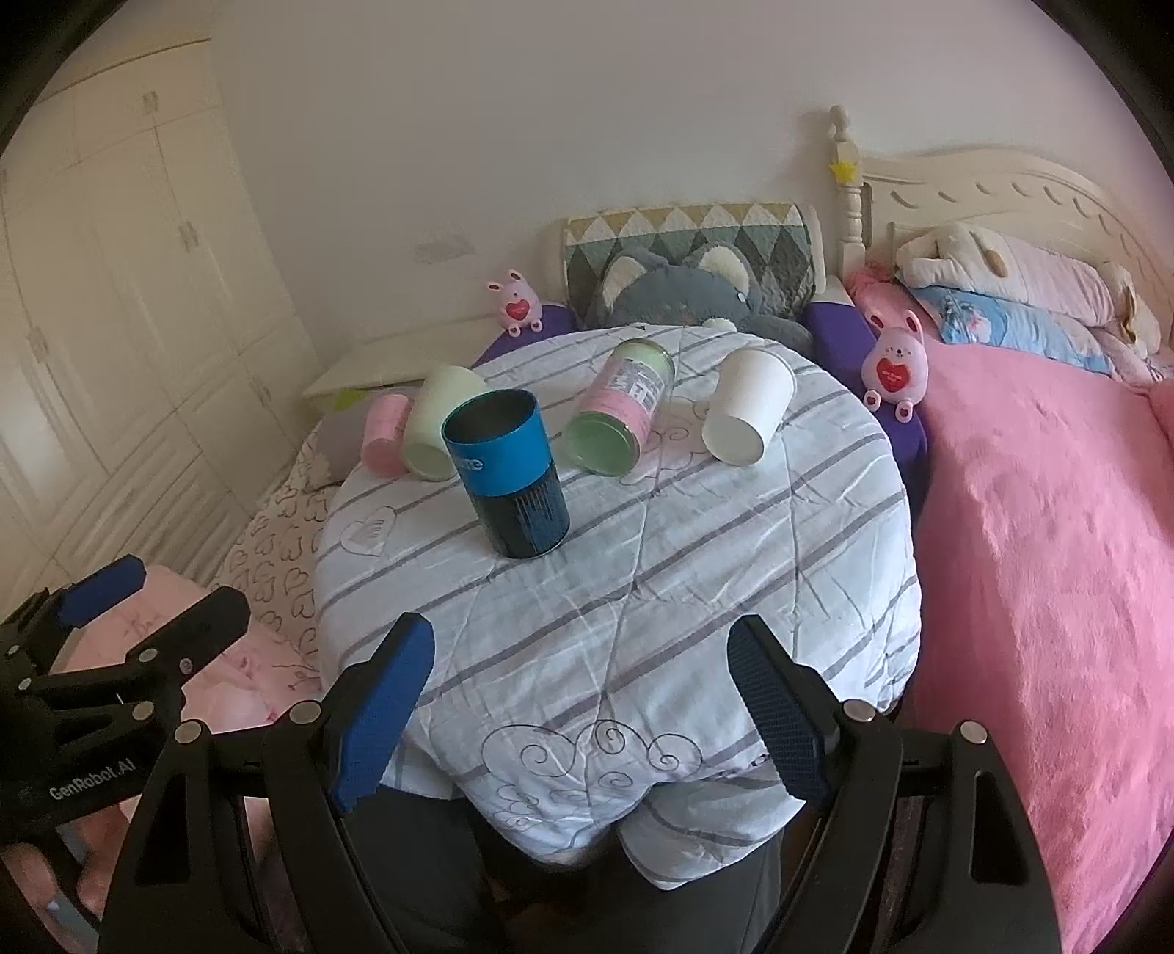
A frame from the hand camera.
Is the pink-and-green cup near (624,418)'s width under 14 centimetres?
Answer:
yes
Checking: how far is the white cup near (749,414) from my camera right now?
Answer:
around 32.1 centimetres
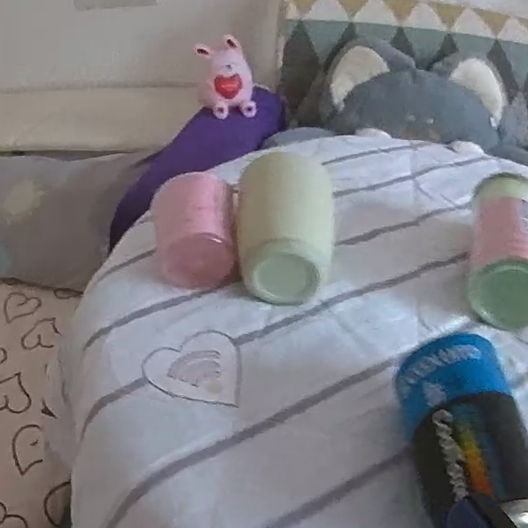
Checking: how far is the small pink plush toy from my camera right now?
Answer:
around 98.4 centimetres
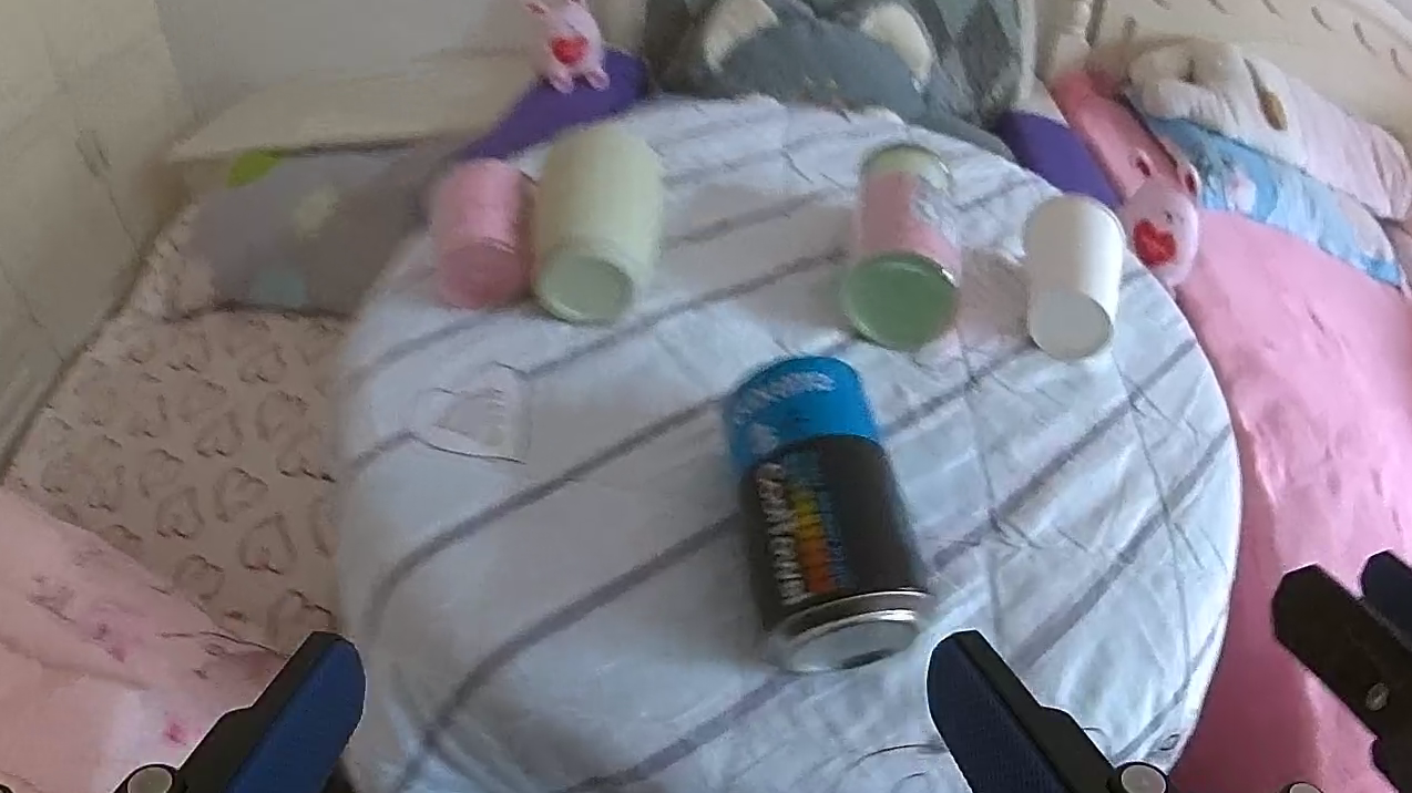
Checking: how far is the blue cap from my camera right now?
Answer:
around 25.5 centimetres
